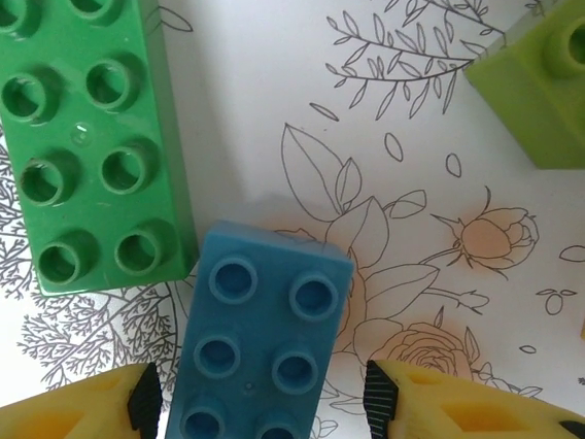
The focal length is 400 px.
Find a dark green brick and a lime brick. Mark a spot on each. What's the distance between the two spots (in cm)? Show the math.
Dark green brick: at (91, 135), depth ≈ 7.8 cm
Lime brick: at (541, 83), depth ≈ 7.8 cm
Offset across the image ≈ 8.8 cm
Depth offset = 7.8 - 7.8 = 0.0 cm
Distance = sqrt(offset across the image^2 + depth offset^2) = sqrt(8.8^2 + 0.0^2) = 8.8 cm
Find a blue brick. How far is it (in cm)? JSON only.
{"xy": [257, 351], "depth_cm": 8.6}
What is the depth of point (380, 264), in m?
0.102
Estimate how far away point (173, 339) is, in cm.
10.5
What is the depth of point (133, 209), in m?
0.080
